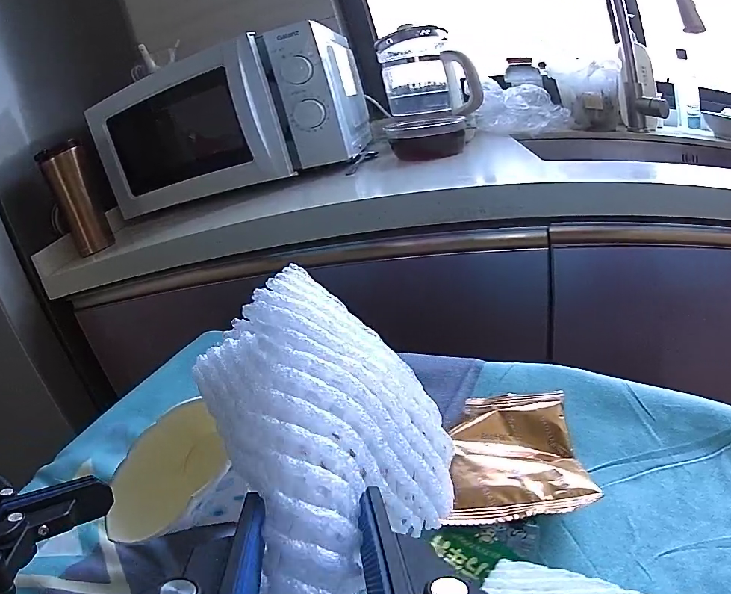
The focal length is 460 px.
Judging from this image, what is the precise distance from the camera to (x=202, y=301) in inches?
23.86

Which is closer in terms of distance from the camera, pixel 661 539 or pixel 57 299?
pixel 661 539

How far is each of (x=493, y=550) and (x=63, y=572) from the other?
0.256m

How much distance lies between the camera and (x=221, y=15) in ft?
3.016

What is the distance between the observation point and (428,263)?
1.750 ft

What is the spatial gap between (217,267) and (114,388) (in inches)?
13.71

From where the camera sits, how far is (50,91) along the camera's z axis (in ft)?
2.227

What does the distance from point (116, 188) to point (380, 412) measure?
826mm

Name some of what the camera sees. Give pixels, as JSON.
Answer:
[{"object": "white foam fruit net", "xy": [328, 415]}]

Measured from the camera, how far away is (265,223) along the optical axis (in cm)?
54.5

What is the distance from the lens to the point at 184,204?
2.661 ft

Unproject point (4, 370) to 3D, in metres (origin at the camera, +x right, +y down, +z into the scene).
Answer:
(-0.632, 0.097, 0.619)

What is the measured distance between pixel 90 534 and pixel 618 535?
0.319m

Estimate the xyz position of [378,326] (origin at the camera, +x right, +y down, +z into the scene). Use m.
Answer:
(0.016, 0.036, 0.578)

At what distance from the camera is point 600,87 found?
0.772 m

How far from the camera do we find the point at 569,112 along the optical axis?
0.821m

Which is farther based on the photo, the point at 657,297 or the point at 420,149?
the point at 420,149

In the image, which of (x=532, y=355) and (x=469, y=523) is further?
(x=532, y=355)
